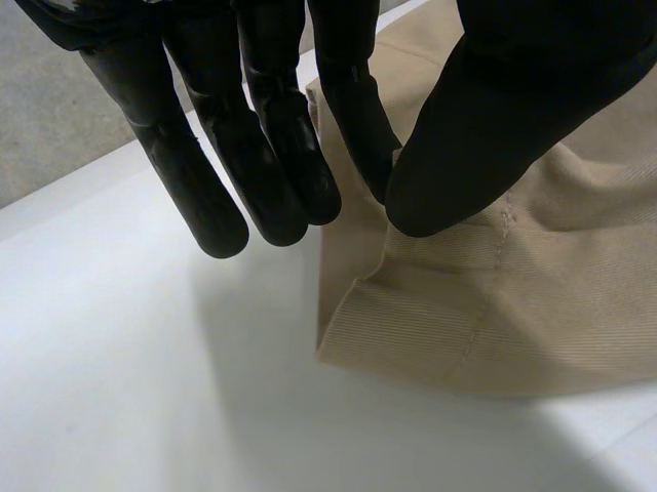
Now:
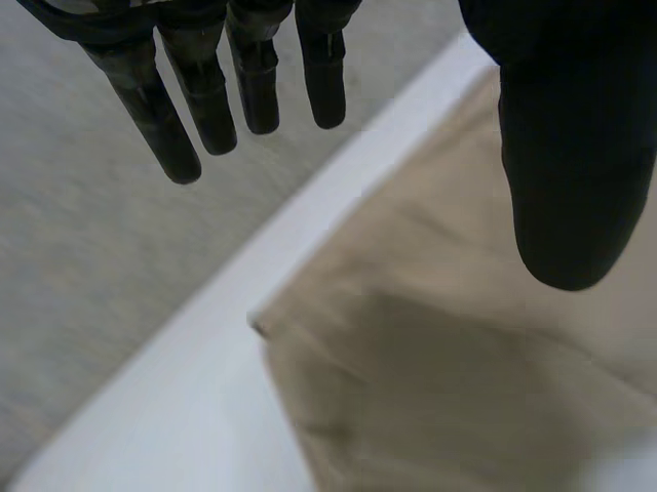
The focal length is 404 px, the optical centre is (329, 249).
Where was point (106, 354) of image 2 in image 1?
[102, 124]
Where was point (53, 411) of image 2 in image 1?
[33, 165]
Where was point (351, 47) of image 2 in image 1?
out of view
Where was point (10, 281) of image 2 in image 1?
out of view
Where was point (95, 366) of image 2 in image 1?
[88, 134]
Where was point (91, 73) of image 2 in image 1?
out of view
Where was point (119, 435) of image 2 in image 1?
[97, 194]
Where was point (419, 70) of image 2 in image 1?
out of view
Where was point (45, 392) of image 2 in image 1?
[27, 140]
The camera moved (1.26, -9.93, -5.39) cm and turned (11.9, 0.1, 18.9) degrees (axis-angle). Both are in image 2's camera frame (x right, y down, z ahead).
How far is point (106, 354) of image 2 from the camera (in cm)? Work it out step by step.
Match in image 1: (102, 124)
Lens distortion: small
Without the rotation = (102, 124) rotated by (-11.9, -0.1, -18.9) degrees = (92, 287)
Parallax in y = 287 - 354 = -67 px
Pixels from centre = 287 - 249 = 38 px
Depth = (focal length * move down - pixels from centre * move ahead) / parallax = (404 * (-9.93) - 38 * (-5.39)) / (-67) = (-4011.72 - (-204.82)) / (-67) = -3806.9 / (-67) = 56.8 cm
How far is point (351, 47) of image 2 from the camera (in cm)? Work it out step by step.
Match in image 1: out of view, so can't triangulate
Depth by eye ~ 65.9 cm
